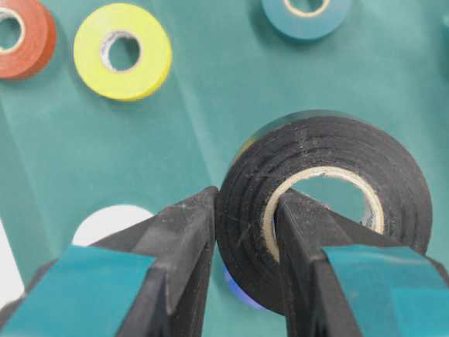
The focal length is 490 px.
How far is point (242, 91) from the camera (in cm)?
40.8
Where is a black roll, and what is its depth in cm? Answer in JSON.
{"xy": [306, 142], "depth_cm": 14.4}
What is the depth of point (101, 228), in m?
0.398
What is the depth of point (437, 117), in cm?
40.5
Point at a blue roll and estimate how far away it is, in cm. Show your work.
Location: (298, 25)
Endpoints: (269, 20), (343, 20)
Apparent size = 343 − 269 = 74 px
Physical size ≈ 5.8 cm
Depth = focal length × physical size ÷ apparent size = 490 × 5.8 ÷ 74 = 38.4 cm
